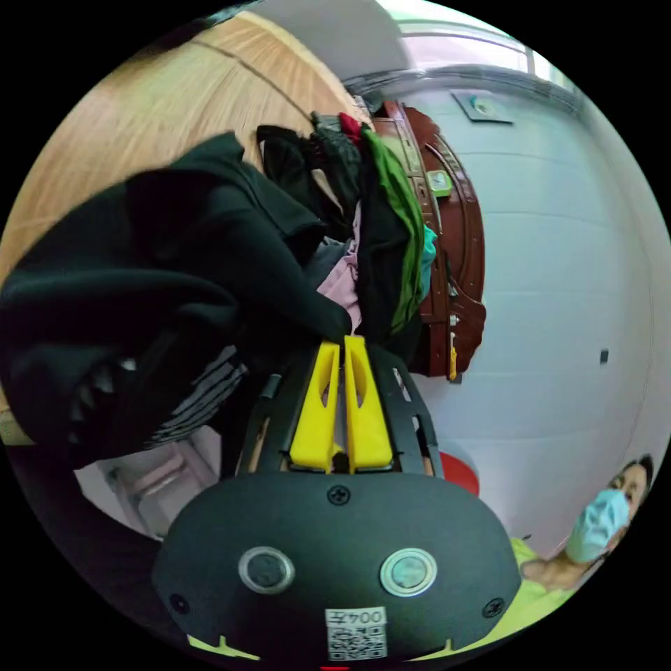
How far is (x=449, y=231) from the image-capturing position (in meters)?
1.14

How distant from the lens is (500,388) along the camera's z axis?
1200 mm

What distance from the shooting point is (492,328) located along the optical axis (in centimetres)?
118.1

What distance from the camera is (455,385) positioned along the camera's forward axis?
1.39 metres

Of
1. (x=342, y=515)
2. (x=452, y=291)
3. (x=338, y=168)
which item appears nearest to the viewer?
(x=342, y=515)

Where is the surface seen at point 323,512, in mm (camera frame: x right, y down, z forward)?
(-4, 47, 42)

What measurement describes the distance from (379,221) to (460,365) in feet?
3.85

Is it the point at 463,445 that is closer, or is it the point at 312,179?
the point at 312,179

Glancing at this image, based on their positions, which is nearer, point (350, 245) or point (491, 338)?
point (350, 245)

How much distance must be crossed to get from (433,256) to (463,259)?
38.3 cm

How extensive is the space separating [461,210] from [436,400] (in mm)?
1499

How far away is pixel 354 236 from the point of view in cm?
55.4

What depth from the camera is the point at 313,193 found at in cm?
45.5

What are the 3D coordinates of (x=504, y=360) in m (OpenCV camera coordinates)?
(1.262, 0.139, 1.160)

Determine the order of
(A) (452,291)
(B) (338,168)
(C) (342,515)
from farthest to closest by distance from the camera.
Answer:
(A) (452,291), (B) (338,168), (C) (342,515)

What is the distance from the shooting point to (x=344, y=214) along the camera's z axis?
1.727 feet

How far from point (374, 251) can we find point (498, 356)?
1334 mm

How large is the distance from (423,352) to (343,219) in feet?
3.31

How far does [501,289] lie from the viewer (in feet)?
3.60

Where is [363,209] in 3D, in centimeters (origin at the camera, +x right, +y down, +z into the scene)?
(8.3, -41.4, 53.4)

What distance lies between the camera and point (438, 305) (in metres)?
1.14

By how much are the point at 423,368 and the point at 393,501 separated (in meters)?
1.38
